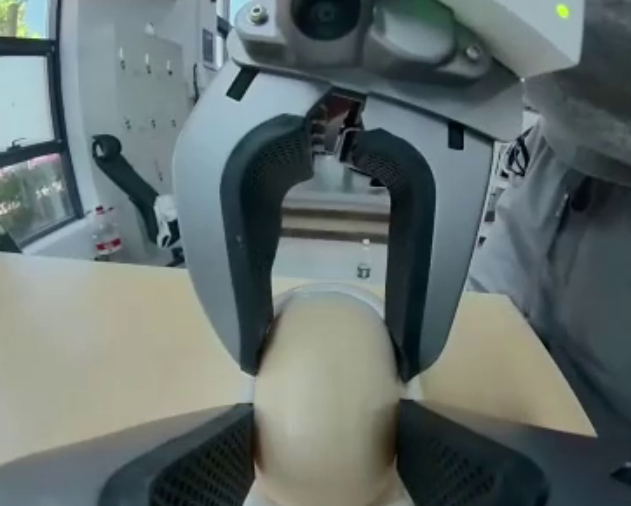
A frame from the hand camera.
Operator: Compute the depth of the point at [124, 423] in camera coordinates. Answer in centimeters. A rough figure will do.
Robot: 14 centimeters
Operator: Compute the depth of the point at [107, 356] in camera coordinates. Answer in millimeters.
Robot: 197 millimeters
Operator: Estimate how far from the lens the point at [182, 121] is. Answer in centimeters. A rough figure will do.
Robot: 229 centimeters
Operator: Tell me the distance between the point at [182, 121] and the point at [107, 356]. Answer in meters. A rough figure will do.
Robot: 2.74 meters
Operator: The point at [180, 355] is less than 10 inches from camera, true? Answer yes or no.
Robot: Yes
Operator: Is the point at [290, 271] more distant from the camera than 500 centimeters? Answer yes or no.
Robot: No
